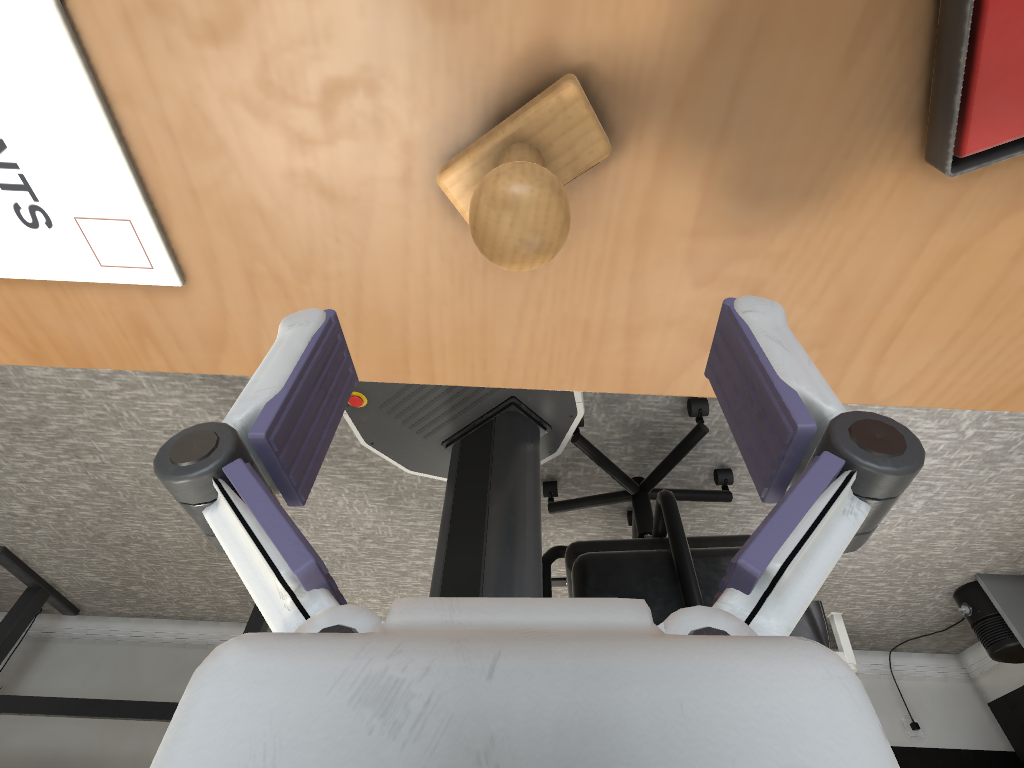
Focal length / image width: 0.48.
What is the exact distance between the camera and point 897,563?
2018 mm

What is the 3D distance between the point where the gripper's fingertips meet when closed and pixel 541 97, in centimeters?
9.8

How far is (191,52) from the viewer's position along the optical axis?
0.601 feet

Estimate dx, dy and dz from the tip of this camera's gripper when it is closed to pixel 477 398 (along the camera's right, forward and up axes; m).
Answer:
(-0.080, 0.994, -0.044)

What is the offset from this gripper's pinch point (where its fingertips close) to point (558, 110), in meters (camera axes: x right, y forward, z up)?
(0.012, 0.041, 0.083)

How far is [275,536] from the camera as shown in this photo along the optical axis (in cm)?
8.1

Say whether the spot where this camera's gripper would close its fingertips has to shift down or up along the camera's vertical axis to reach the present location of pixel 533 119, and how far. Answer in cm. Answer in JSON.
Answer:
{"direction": "up", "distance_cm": 8.1}

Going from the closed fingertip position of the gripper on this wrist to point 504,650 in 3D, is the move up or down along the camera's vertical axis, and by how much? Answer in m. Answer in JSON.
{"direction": "down", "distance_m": 0.040}

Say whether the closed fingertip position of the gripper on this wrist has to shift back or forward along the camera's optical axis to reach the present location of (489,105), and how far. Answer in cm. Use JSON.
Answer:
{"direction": "forward", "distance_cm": 5.6}

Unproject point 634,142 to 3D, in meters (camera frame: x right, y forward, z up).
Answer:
(0.048, 0.199, 0.094)

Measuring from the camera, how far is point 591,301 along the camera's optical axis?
0.248 m

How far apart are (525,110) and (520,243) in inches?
2.61

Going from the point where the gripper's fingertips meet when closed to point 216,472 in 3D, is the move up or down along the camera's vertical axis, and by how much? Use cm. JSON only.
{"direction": "down", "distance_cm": 2.8}

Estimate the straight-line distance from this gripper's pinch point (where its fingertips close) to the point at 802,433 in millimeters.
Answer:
68

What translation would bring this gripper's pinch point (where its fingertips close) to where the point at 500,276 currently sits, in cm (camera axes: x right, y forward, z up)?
(-0.9, 10.4, 3.9)

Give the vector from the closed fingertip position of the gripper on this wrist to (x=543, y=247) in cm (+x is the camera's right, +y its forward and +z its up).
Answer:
(0.5, 1.4, 2.8)

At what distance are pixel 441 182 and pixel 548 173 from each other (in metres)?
0.062

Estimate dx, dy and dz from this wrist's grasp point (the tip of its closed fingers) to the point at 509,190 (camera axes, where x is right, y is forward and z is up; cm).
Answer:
(-0.5, 0.6, 4.2)

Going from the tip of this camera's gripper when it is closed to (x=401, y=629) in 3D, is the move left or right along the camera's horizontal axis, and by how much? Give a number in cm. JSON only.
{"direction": "left", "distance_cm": 1.7}
